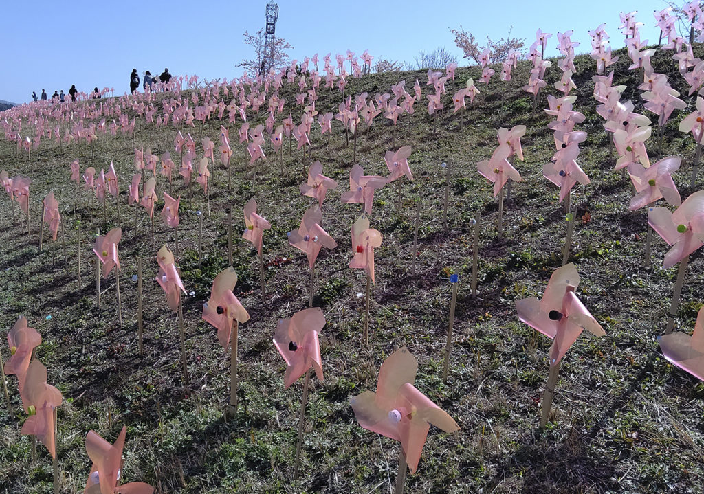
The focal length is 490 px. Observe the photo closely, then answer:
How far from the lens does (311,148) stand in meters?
11.2

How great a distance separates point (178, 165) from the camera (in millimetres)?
11578

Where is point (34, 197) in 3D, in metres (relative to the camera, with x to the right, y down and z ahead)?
(-6.62, -1.03, 10.13)

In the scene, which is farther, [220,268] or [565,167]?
[220,268]

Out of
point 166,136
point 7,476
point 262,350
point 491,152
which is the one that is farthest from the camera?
point 166,136

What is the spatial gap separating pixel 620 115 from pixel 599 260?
1.97 metres

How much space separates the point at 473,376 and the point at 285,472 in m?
1.46

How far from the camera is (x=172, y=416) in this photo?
348 centimetres

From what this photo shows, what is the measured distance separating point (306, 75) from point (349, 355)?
17.9 m

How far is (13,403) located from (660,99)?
7985 mm

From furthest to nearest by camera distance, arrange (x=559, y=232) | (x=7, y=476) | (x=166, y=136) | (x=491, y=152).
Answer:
(x=166, y=136)
(x=491, y=152)
(x=559, y=232)
(x=7, y=476)

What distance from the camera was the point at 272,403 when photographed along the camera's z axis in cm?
346

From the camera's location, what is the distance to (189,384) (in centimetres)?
380

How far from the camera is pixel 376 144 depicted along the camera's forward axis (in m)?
10.6

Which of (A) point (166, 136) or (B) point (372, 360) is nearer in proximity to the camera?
(B) point (372, 360)

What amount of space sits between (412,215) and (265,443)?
4.16 meters

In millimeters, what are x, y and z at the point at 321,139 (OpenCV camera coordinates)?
(-755, -2665, 12016)

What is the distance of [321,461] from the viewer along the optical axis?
2.93 metres

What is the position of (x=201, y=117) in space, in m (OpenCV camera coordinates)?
(-4.30, -3.70, 13.91)

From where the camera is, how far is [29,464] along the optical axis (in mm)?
3143

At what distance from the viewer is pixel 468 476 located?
2.71m

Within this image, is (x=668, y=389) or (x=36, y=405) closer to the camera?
(x=36, y=405)

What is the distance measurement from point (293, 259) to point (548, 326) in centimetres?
372
